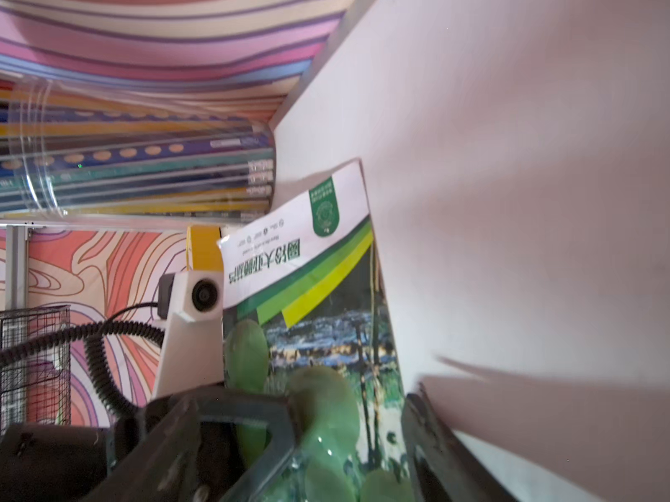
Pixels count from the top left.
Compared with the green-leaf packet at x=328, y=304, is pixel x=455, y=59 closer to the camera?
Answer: yep
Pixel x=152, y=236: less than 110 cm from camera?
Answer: yep
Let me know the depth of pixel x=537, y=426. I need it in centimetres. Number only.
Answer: 6.9
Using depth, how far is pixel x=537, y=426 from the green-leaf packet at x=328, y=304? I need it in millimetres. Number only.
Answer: 82
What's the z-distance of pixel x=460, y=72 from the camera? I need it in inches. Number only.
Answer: 3.3
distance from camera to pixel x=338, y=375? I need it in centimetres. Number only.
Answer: 12.7
